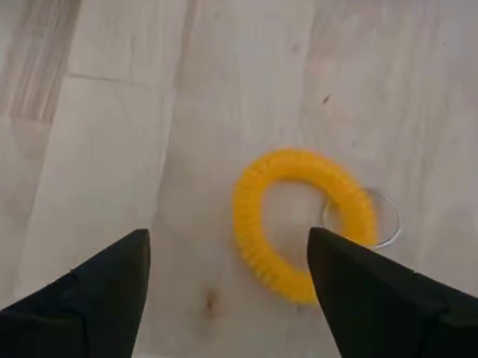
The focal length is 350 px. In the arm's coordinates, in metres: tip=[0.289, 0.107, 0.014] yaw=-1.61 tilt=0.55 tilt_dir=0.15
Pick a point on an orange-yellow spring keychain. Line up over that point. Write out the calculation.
Orange-yellow spring keychain: pixel (291, 223)
Spot straight below the gripper: (227, 242)
Offset right in the image ~ 0.024 m
Offset up in the image ~ 0.007 m
Image right, in the arm's axes = (cos(yaw), sin(yaw)) = (cos(-1.61), sin(-1.61)) = (-0.039, -0.999)
Image up, in the arm's axes = (-sin(yaw), cos(yaw)) = (0.999, -0.039)
Move = offset right * image right + offset up * image up = 0.024 * (-0.039, -0.999) + 0.007 * (0.999, -0.039) = (0.006, -0.024) m
New position = tip + move = (0.289, 0.107) + (0.006, -0.024) = (0.295, 0.083) m
Distance to move = sqrt(0.006**2 + (-0.024)**2) = 0.025 m
Lined up before the move (within 0.02 m)? 0.025 >= 0.02, so no
